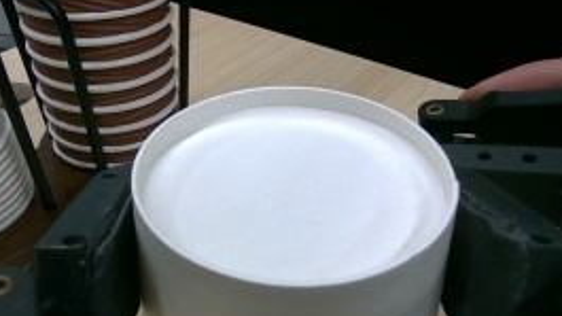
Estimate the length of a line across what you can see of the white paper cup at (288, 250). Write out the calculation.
Real span: about 5.0 cm
Edges: (141, 250), (446, 250)
Apparent span = 446 - 141 = 305 px
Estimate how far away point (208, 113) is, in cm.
9.9
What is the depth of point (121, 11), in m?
0.24
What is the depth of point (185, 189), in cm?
8.6
